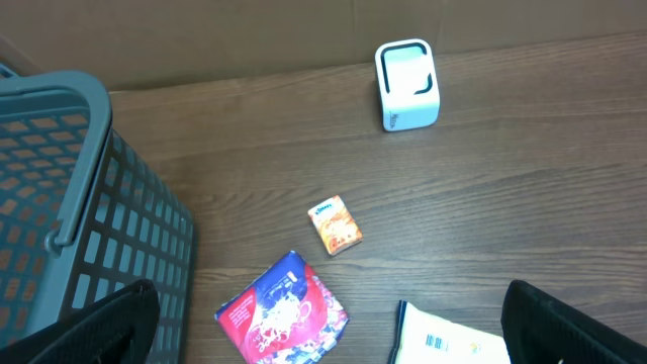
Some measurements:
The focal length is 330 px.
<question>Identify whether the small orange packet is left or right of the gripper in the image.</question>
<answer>right</answer>
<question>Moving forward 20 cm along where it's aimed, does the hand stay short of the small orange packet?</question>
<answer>yep</answer>
